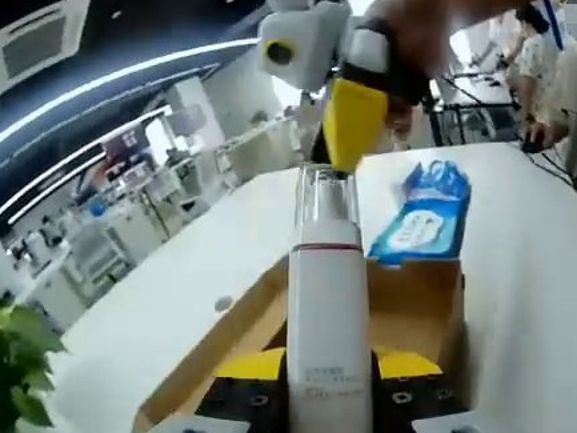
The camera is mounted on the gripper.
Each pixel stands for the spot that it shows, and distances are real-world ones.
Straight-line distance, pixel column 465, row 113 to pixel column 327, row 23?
approximately 2349 millimeters
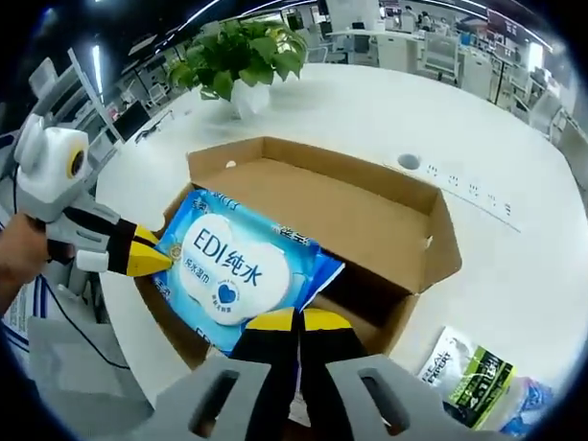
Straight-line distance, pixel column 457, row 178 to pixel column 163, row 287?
approximately 437 millimeters
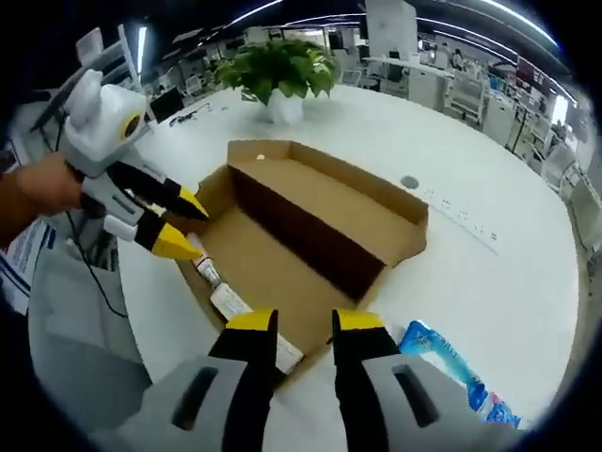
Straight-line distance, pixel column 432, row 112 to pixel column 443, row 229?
approximately 650 millimeters
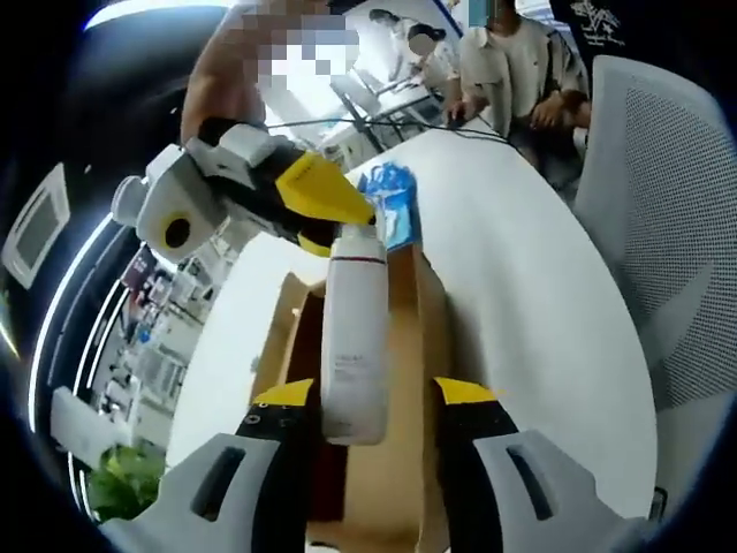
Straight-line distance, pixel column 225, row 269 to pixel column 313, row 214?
approximately 2702 millimeters
